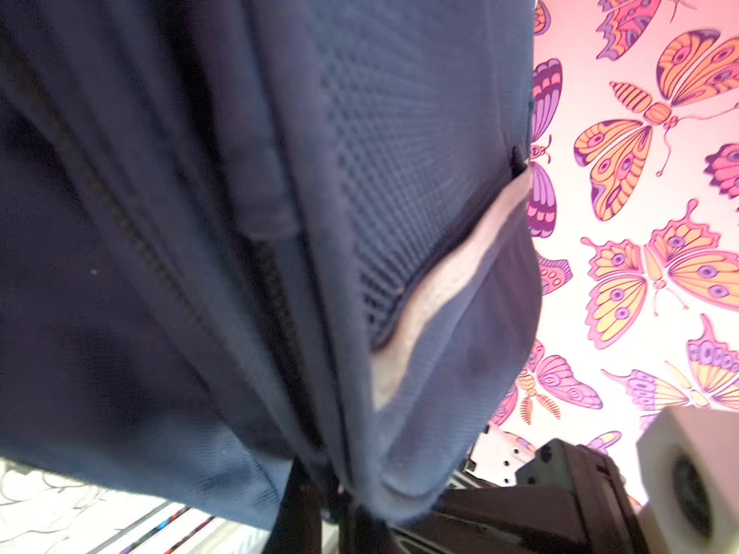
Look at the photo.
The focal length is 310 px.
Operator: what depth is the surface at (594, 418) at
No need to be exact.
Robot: The surface at (594, 418) sits about 0.67 meters away.
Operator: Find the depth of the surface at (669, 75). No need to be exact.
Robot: It's 0.60 meters away.
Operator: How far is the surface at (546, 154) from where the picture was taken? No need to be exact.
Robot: It's 0.68 meters away.
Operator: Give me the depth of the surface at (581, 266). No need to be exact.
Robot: Estimated at 0.66 meters.
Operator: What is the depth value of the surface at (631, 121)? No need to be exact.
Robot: The camera is 0.62 meters from the surface at (631, 121).
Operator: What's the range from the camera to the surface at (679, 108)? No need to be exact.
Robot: Somewhere near 0.60 meters.
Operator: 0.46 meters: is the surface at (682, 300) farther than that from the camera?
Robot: yep
